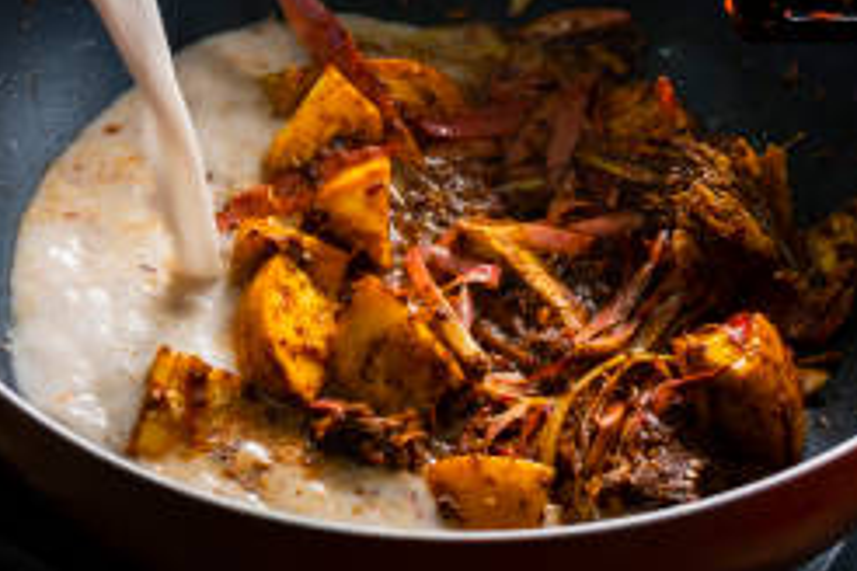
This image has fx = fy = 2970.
The wok rim near (489, 537) is at a depth of 62.9 cm.
The estimated distance from the wok rim near (489, 537) to the cooked food in pan near (458, 283) is 18.2 cm.
From the lens, the spot at (200, 450) is about 75.1 cm away.
The spot at (583, 485) lies at roughly 74.0 cm from the camera.
